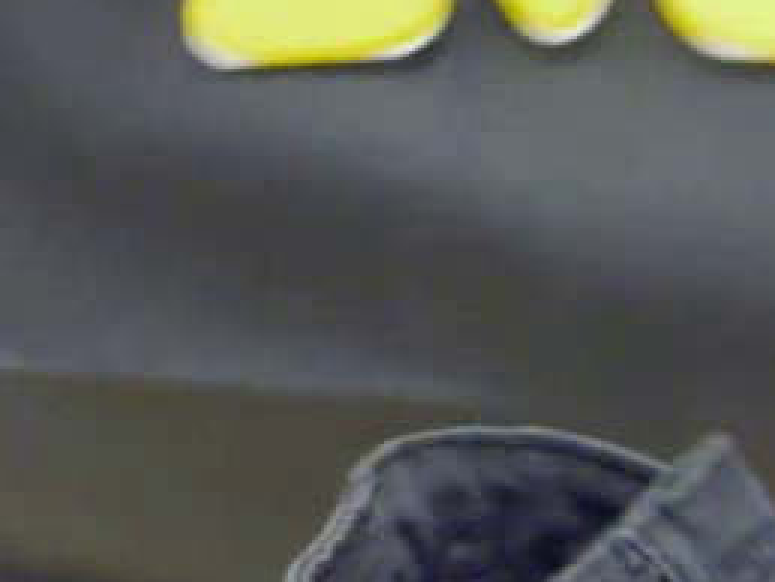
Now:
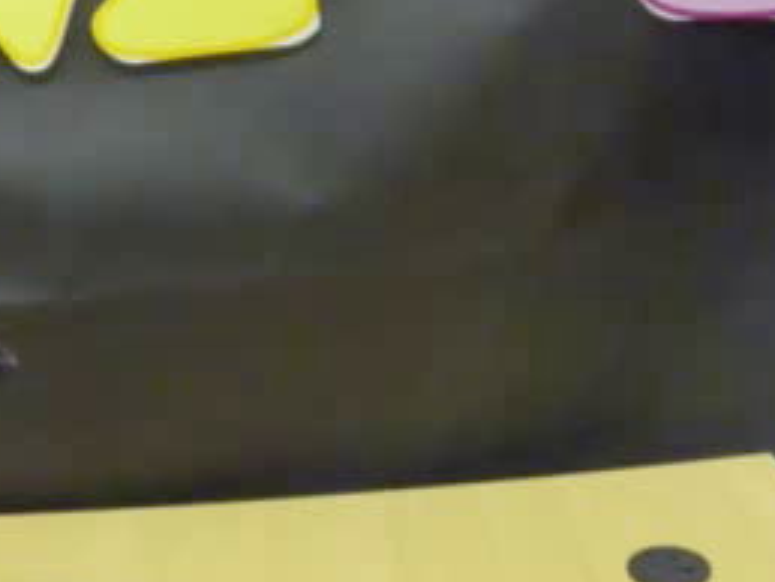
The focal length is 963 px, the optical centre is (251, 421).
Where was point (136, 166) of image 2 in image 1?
[711, 230]
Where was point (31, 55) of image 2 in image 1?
[551, 14]
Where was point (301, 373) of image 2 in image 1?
out of view
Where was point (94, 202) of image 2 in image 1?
[643, 272]
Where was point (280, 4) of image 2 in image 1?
out of view
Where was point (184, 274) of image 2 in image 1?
[757, 405]
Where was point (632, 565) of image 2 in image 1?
out of view
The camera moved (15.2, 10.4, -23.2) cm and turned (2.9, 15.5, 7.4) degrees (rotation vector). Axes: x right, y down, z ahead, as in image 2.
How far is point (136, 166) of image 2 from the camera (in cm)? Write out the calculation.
In image 1: (711, 230)
Lens distortion: too large to triangulate
Depth: about 61.4 cm
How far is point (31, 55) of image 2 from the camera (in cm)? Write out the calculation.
In image 1: (551, 14)
Lens distortion: too large to triangulate
Depth: about 59.3 cm
